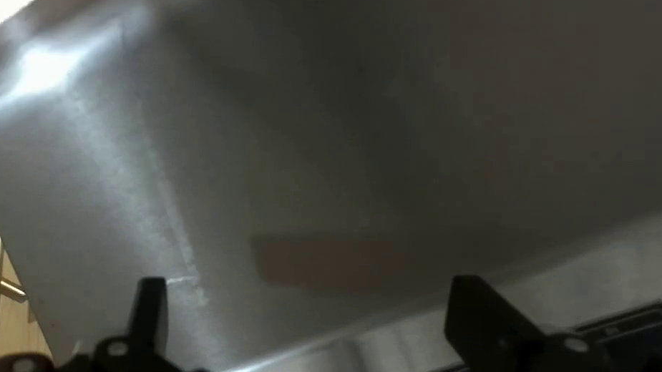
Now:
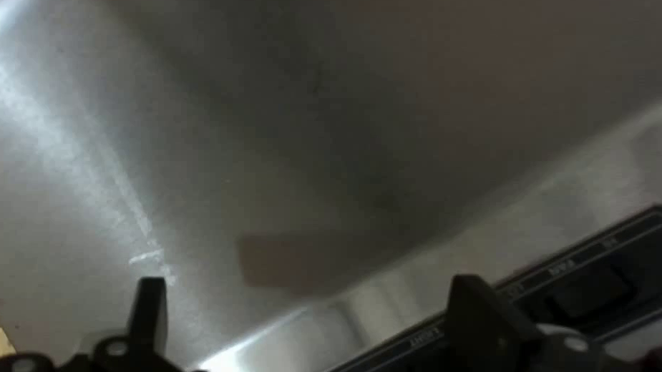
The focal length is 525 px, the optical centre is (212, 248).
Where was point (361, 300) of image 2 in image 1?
[375, 344]
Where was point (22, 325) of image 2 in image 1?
[58, 324]
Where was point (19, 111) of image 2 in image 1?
[89, 142]
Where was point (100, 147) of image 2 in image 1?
[159, 182]
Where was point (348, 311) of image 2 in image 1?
[361, 352]
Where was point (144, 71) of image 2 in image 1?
[212, 122]
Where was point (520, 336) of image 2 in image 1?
on the gripper
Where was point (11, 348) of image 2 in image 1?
[30, 325]
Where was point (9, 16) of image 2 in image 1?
[94, 58]
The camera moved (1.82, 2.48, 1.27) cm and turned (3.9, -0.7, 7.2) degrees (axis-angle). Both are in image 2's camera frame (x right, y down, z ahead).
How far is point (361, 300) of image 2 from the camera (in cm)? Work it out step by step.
In image 1: (375, 344)
Lens distortion: small
With the camera's turn undone = (375, 344) rotated by (-3.9, 0.7, -7.2) degrees = (398, 360)
Shift in y = 360 - 300 = 60 px
Pixels from centre = 360 - 248 = 112 px
Depth = (focal length × move down - pixels from centre × move ahead) / shift = (525 × 2.48 - 112 × 1.27) / 60 = (1302 - 142.24) / 60 = 1159.76 / 60 = 19.3 cm
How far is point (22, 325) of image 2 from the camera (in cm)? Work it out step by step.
In image 1: (58, 324)
Lens distortion: small
With the camera's turn undone = (58, 324) rotated by (-3.9, 0.7, -7.2) degrees = (76, 379)
Shift in x = 76 - 22 = 54 px
Pixels from centre = 76 - 212 = -136 px
Depth = (focal length × move right - pixels from centre × move ahead) / shift = (525 × 1.82 - (-136) × 1.27) / 54 = (955.5 - (-172.72)) / 54 = 1128.22 / 54 = 20.9 cm
